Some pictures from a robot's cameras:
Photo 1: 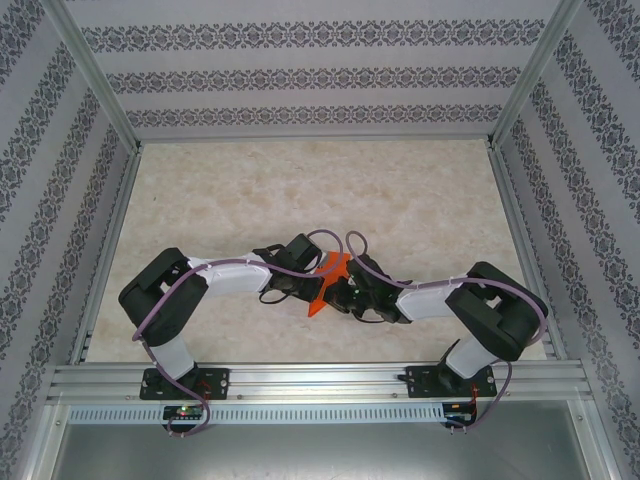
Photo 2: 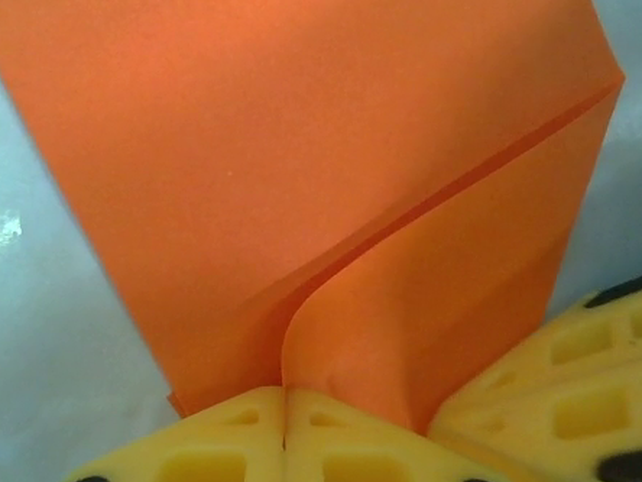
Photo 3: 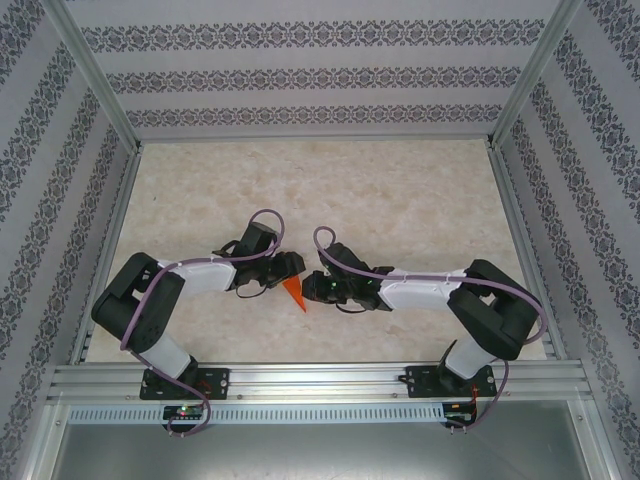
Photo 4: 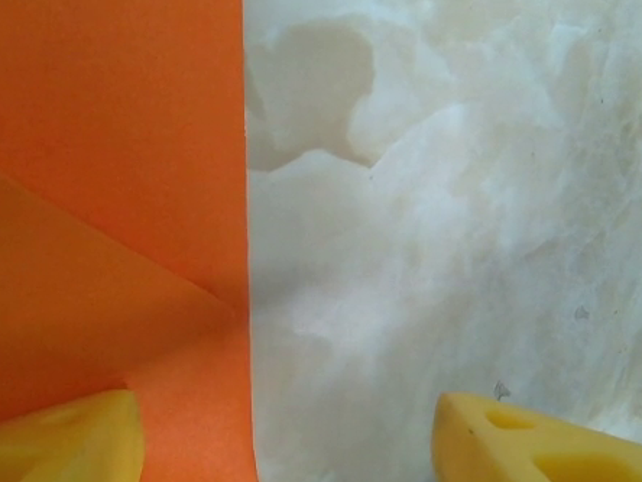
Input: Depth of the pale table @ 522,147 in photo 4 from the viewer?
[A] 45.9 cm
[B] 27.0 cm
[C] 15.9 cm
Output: [C] 15.9 cm
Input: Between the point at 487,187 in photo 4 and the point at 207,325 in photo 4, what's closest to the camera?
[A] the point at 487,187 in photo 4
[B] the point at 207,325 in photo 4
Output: [B] the point at 207,325 in photo 4
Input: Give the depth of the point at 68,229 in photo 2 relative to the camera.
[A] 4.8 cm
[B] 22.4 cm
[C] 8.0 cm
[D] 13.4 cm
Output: [C] 8.0 cm
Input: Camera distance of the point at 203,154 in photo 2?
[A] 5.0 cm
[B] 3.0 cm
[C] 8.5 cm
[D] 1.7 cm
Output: [C] 8.5 cm
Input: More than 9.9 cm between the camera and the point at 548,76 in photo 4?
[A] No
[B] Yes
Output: [B] Yes
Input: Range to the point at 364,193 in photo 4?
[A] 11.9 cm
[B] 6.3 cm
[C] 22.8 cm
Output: [A] 11.9 cm
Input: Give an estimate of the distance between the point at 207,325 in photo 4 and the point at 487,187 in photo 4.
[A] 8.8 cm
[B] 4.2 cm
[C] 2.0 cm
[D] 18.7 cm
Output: [A] 8.8 cm
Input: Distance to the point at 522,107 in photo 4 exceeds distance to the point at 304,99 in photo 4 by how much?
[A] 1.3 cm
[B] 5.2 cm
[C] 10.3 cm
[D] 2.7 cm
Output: [B] 5.2 cm
